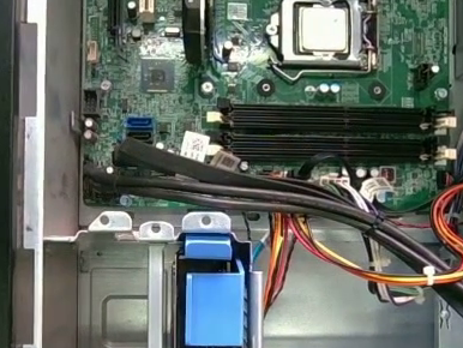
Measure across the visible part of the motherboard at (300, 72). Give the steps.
Actual span ≈ 24.6 cm
Opposite edges: (83, 71), (449, 74)
Span in the image = √((449 - 83)² + (74 - 71)²) = 366 px
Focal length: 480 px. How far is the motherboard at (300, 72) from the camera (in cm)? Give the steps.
Distance from the camera = focal length · actual span / span in the image = 480 · 24.6 / 366 = 32.3 cm
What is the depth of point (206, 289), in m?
0.170
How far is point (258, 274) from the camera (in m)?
0.181
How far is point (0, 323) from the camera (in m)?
0.151
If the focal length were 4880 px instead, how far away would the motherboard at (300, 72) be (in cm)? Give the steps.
Distance from the camera = focal length · actual span / span in the image = 4880 · 24.6 / 366 = 328.0 cm
